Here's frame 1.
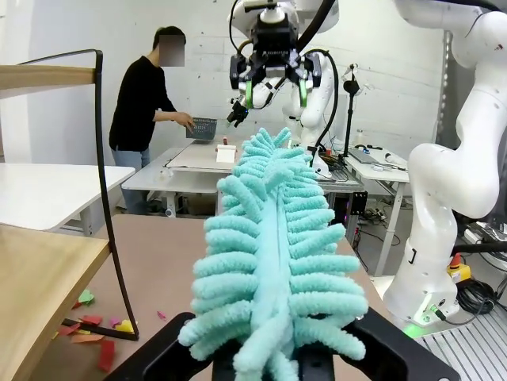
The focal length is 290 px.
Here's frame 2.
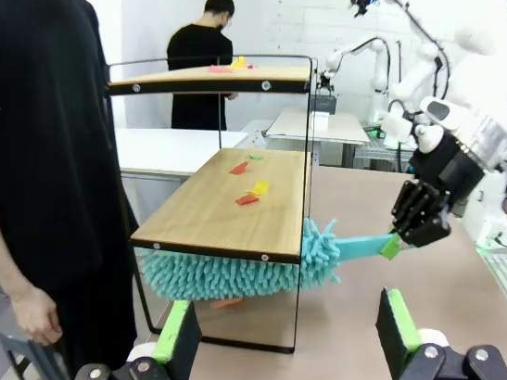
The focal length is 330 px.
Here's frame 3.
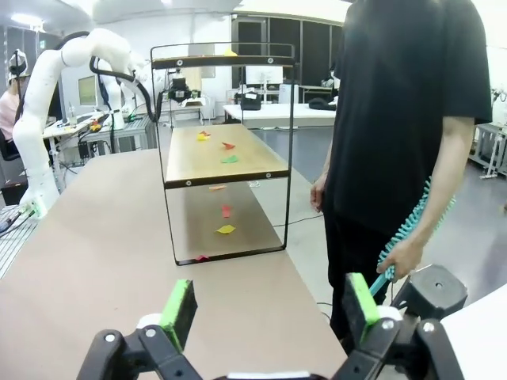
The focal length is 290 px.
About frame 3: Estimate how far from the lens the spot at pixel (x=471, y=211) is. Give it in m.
2.08
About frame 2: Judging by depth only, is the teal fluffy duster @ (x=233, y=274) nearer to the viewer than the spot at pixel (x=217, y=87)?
No
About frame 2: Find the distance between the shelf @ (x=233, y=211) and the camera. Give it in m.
0.45
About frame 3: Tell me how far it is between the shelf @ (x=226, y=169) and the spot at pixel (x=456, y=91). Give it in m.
0.44
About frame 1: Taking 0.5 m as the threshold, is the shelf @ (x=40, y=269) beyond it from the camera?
No
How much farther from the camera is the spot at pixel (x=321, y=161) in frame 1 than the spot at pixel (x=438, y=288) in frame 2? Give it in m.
1.14
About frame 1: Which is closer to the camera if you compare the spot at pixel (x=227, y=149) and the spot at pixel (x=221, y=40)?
spot at pixel (x=227, y=149)
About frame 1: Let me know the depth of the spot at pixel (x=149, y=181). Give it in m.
1.72
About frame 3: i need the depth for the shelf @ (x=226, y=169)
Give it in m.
0.45
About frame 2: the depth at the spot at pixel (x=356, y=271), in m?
0.57
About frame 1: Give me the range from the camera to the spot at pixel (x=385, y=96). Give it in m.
2.95
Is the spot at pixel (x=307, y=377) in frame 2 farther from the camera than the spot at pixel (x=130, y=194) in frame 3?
No
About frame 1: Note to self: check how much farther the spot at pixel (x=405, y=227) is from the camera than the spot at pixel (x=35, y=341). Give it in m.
2.63
